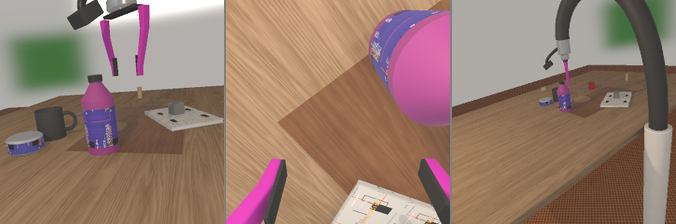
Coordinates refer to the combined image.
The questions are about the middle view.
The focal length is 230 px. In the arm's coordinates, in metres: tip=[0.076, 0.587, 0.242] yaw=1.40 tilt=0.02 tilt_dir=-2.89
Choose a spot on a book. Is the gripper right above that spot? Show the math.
Book: pixel (381, 223)
Where the gripper would land: (343, 81)
Error right in the image ≈ 0.063 m
Error up in the image ≈ -0.224 m
Image right, in the arm's axes = (cos(yaw), sin(yaw)) = (cos(1.40), sin(1.40)) = (0.170, 0.985)
Image up, in the arm's axes = (-sin(yaw), cos(yaw)) = (-0.985, 0.170)
Move = error right · image right + error up · image up = 0.063 · (0.170, 0.985) + (-0.224) · (-0.985, 0.170) = (0.231, 0.024) m
New position = tip + move = (0.076, 0.587) + (0.231, 0.024) = (0.307, 0.611) m
Length of the move = √(0.231² + 0.024²) = 0.232 m
Lined up (within 0.02 m)? 0.232 ≥ 0.02, so no
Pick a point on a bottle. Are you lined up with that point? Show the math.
Bottle: pixel (447, 73)
Where the gripper would land: (343, 81)
Error right in the image ≈ 0.045 m
Error up in the image ≈ 0.043 m
Image right, in the arm's axes = (cos(yaw), sin(yaw)) = (cos(1.40), sin(1.40)) = (0.170, 0.985)
Image up, in the arm's axes = (-sin(yaw), cos(yaw)) = (-0.985, 0.170)
Move = error right · image right + error up · image up = 0.045 · (0.170, 0.985) + 0.043 · (-0.985, 0.170) = (-0.035, 0.052) m
New position = tip + move = (0.076, 0.587) + (-0.035, 0.052) = (0.041, 0.639) m
Length of the move = √((-0.035)² + 0.052²) = 0.063 m
Lined up (within 0.02 m)? 0.063 ≥ 0.02, so no
